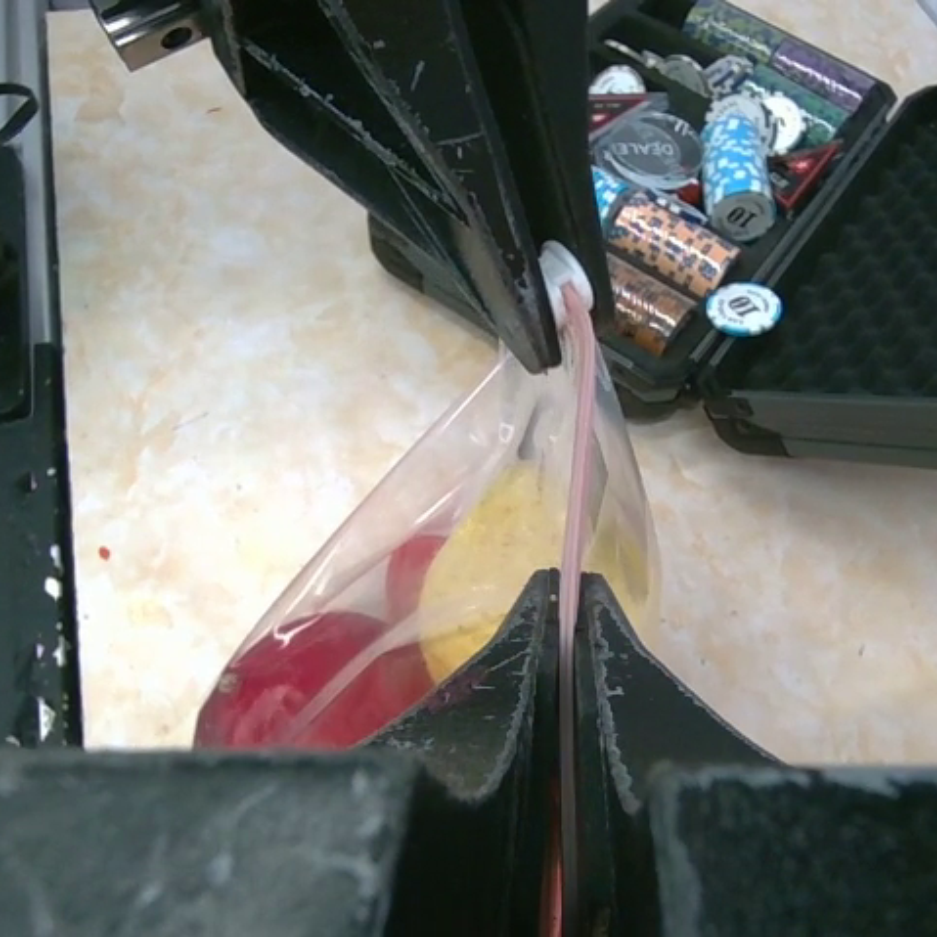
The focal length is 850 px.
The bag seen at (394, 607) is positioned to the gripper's left.
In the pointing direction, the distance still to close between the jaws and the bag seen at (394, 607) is 4.8 cm.
